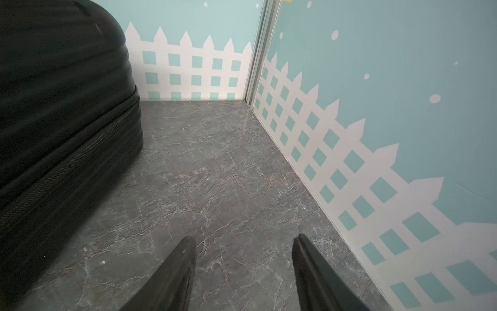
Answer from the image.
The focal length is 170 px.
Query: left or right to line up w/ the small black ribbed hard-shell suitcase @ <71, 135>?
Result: left
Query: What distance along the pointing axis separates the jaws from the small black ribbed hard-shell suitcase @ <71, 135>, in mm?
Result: about 114 mm
